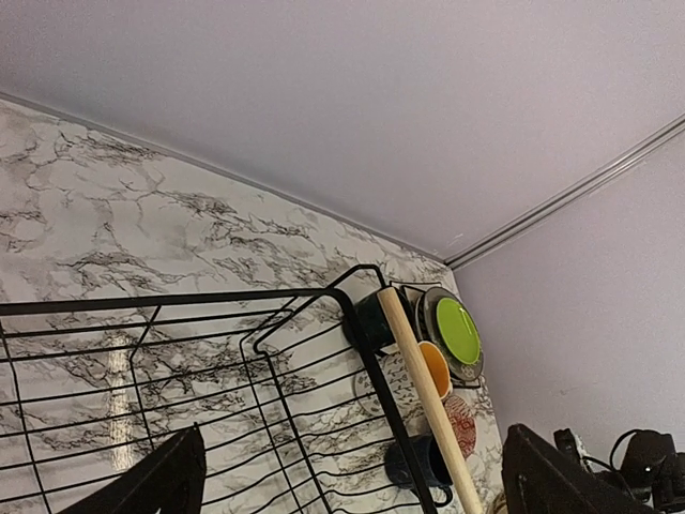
<question>Guess how far the spot at (198,337) is from the lens. Reply in plain English.</question>
<answer>The distance between the lens and the spot at (198,337) is 386 millimetres.</answer>
<question>For this image, determine the depth of the spot at (364,380). Reply in plain English.</question>
<answer>In this image, the depth of the spot at (364,380) is roughly 543 millimetres.</answer>
<question>Is the spot at (71,463) more remote from the camera than the spot at (301,187)? Return a boolean.</question>
<answer>False</answer>
<question>Okay, the spot at (241,231) versus the spot at (180,342): which one's closer to the camera? Reply in plain English.</question>
<answer>Between the spot at (180,342) and the spot at (241,231), the nearer to the camera turns out to be the spot at (180,342).</answer>
